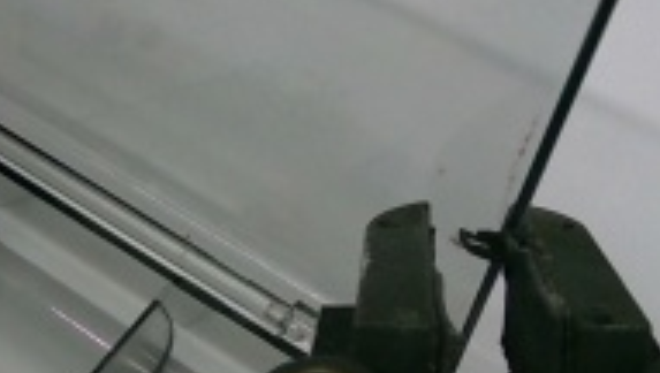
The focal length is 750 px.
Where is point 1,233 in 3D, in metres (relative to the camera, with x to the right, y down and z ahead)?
(-0.082, 0.012, 0.197)

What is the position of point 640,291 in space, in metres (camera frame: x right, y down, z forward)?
(0.079, 0.027, 0.182)

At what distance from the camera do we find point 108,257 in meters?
0.192

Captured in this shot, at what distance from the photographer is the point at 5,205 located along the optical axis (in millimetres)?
201

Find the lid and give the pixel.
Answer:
(198, 18)

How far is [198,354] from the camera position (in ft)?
0.582

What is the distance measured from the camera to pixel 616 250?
0.188 meters

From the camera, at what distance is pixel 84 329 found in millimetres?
182

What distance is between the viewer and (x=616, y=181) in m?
0.199

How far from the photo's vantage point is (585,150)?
8.08 inches

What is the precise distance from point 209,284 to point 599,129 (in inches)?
5.11

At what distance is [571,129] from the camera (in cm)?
20.9
